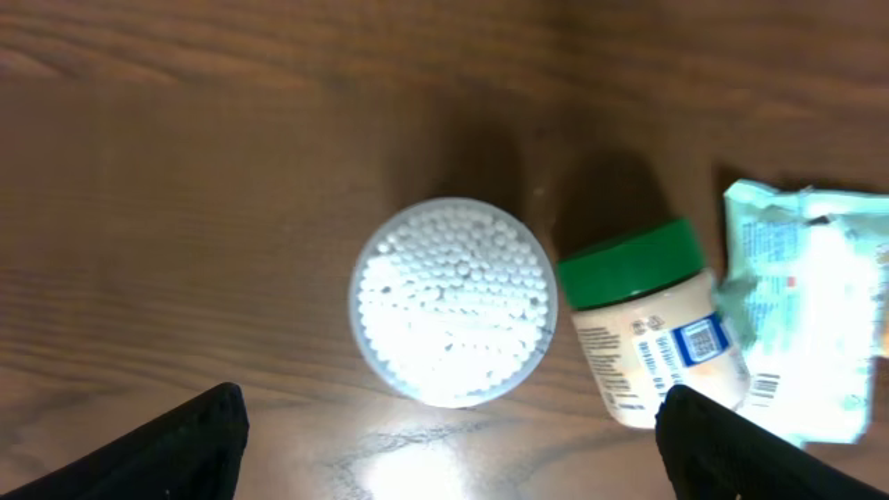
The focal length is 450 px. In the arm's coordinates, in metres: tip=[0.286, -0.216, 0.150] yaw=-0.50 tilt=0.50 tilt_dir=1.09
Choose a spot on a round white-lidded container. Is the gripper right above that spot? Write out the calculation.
Round white-lidded container: at (452, 289)
Spot straight below the gripper: (446, 347)
Offset right in the picture ~ 0.001 m
Offset up in the picture ~ 0.022 m
Picture right, in the arm's axes = (cos(yaw), sin(yaw)) = (cos(-0.50), sin(-0.50)) = (0.878, -0.479)
Picture up, in the arm's axes = (-sin(yaw), cos(yaw)) = (0.479, 0.878)
Move = offset right * picture right + offset up * picture up = 0.001 * (0.878, -0.479) + 0.022 * (0.479, 0.878) = (0.011, 0.019) m
New position = tip + move = (0.286, -0.216) + (0.011, 0.019) = (0.297, -0.197) m
Distance to move = sqrt(0.011**2 + 0.019**2) = 0.022 m
Lined up (within 0.02 m)? 0.022 >= 0.02, so no
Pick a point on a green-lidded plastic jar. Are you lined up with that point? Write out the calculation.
Green-lidded plastic jar: at (659, 345)
Spot straight below the gripper: (446, 347)
Offset right in the picture ~ 0.088 m
Offset up in the picture ~ 0.000 m
Picture right, in the arm's axes = (cos(yaw), sin(yaw)) = (cos(-0.50), sin(-0.50)) = (0.878, -0.479)
Picture up, in the arm's axes = (-sin(yaw), cos(yaw)) = (0.479, 0.878)
Move = offset right * picture right + offset up * picture up = 0.088 * (0.878, -0.479) + 0.000 * (0.479, 0.878) = (0.077, -0.042) m
New position = tip + move = (0.286, -0.216) + (0.077, -0.042) = (0.363, -0.258) m
Distance to move = sqrt(0.077**2 + (-0.042)**2) = 0.088 m
Lined up (within 0.02 m)? 0.088 >= 0.02, so no
